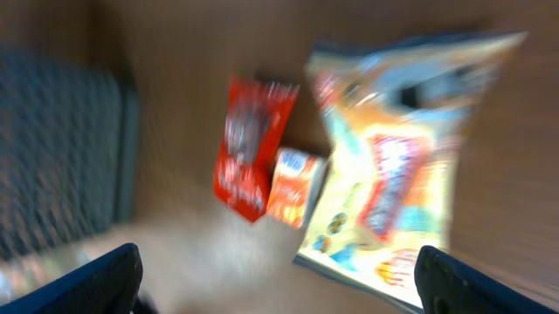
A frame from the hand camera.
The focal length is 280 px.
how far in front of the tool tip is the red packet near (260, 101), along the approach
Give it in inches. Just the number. 9.9
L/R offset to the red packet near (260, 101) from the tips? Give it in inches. 0.8 to the left
